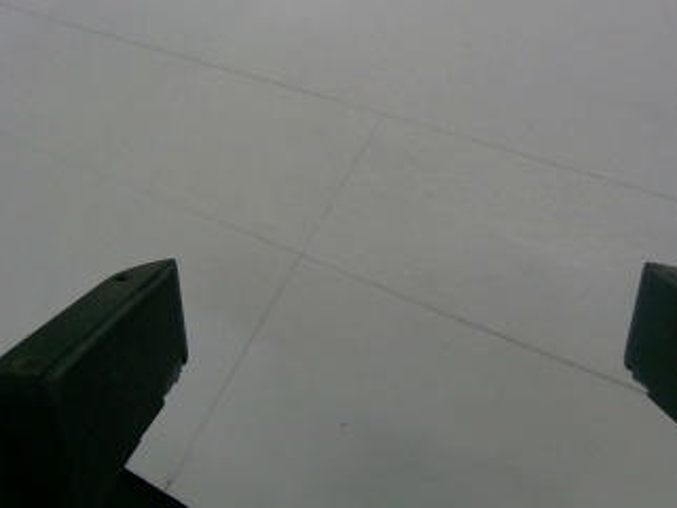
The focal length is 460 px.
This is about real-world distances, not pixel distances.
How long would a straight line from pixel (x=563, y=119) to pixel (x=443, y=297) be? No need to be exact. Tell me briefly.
118 millimetres or so.

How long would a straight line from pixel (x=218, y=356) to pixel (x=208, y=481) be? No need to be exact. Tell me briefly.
48 millimetres or so.

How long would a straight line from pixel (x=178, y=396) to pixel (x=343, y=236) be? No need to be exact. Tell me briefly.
99 millimetres or so.

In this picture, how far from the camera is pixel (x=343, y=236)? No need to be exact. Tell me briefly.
Maybe 217 millimetres.

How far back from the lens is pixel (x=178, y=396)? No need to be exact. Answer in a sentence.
The depth is 193 millimetres.

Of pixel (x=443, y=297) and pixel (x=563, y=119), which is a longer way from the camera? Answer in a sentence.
I'd go with pixel (x=563, y=119).

